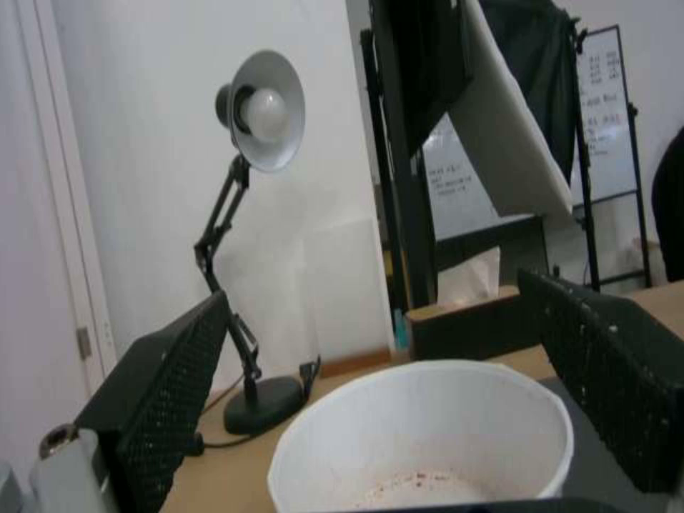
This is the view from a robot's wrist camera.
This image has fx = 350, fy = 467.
what depth is the surface at column 326, row 176 at
78.3 centimetres
How far does the camera sit from the surface at column 291, row 267?
80.3 centimetres
Tell me the distance from the camera to the surface at column 269, row 169.
52.2 centimetres
Depth reading at the surface at column 421, row 44?
85.4 centimetres
